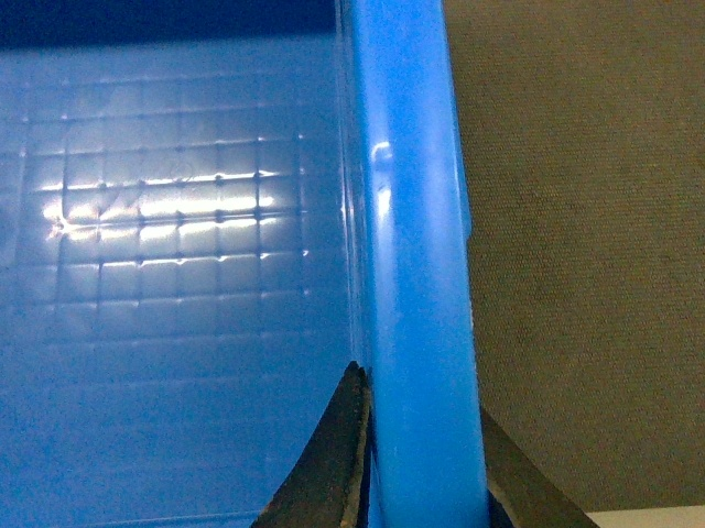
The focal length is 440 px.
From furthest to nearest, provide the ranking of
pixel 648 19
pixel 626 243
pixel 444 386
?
1. pixel 648 19
2. pixel 626 243
3. pixel 444 386

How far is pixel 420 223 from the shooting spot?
0.07 metres

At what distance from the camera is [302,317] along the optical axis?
0.754ft

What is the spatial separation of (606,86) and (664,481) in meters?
0.23

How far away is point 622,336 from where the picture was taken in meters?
0.24

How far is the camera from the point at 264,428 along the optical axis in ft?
0.72

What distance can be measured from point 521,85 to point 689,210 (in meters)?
0.12

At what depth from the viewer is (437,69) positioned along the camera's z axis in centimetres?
7.4

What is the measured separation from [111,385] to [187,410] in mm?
41

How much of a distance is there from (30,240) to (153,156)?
0.08 m

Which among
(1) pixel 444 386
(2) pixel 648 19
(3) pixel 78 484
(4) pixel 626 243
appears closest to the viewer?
(1) pixel 444 386

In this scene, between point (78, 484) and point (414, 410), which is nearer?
point (414, 410)

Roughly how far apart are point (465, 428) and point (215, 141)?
222 mm

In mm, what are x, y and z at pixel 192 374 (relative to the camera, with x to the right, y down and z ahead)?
(-84, 51, 220)

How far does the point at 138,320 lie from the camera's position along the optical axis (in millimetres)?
225

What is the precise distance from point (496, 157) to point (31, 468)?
29.8cm

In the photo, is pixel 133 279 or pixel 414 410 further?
pixel 133 279

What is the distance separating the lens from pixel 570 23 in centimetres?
28.2

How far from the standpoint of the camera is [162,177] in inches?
9.36

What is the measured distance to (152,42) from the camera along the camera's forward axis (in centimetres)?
25.8

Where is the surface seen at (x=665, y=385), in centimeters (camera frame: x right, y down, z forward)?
(16.4, 6.1, 23.5)

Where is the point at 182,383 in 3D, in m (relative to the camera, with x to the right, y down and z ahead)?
(-0.089, 0.055, 0.220)
